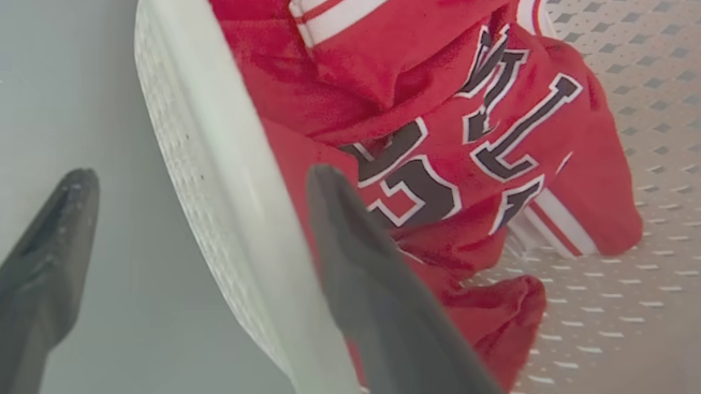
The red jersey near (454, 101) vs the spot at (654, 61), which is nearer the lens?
the red jersey near (454, 101)
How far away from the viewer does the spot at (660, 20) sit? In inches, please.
12.6 inches
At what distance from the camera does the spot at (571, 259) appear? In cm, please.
30.3 centimeters
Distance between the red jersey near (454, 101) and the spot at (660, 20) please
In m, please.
0.139 meters
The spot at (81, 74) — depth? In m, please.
0.239 meters
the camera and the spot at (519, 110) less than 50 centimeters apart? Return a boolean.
true
